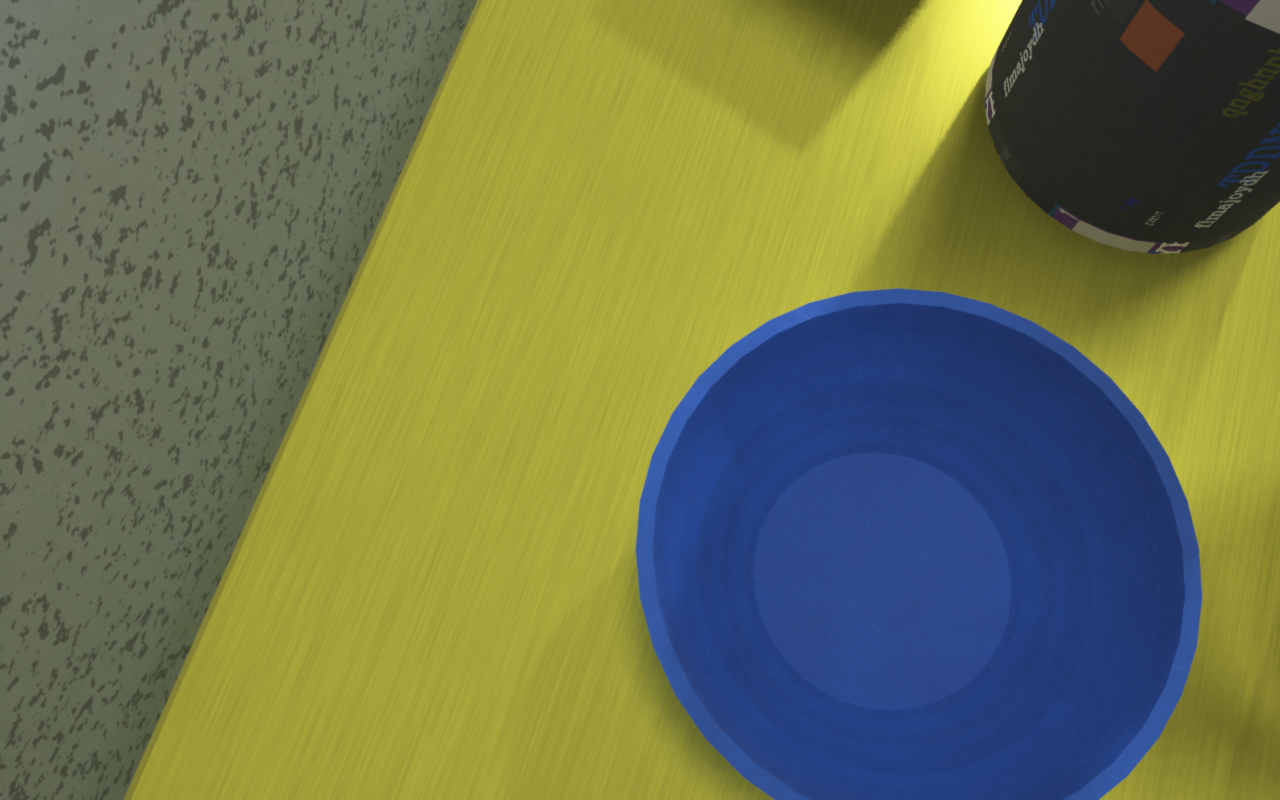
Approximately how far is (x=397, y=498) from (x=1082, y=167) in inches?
6.17

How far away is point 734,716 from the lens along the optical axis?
8.18 inches

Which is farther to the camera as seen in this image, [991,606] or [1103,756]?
[991,606]

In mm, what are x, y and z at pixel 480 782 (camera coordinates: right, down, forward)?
(-31, 74, 225)

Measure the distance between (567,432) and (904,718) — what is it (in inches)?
3.50

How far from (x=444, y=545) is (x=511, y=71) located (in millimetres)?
113

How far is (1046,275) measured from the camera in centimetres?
26.0

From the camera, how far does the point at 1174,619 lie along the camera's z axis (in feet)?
0.671

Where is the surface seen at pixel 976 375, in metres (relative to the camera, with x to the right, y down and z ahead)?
(0.067, -0.005, 0.231)

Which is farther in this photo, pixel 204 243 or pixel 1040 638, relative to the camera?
pixel 204 243

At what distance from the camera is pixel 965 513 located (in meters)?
0.239

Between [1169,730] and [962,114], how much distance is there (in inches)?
5.59

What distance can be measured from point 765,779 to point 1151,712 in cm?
6.7

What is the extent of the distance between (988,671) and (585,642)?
0.080m

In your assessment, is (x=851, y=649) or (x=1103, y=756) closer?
(x=1103, y=756)

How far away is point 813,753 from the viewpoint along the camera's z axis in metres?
0.213

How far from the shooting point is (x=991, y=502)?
0.782 feet

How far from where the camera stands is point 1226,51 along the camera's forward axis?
193mm

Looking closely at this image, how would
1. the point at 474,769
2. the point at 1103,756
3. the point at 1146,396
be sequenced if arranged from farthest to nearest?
the point at 1146,396 > the point at 474,769 > the point at 1103,756

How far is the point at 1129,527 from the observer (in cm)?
21.8

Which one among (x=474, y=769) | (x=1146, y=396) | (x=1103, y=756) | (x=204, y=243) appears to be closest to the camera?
(x=1103, y=756)

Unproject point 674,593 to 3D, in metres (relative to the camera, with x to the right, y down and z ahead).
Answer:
(0.006, 0.035, 0.213)

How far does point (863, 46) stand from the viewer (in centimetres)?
27.8
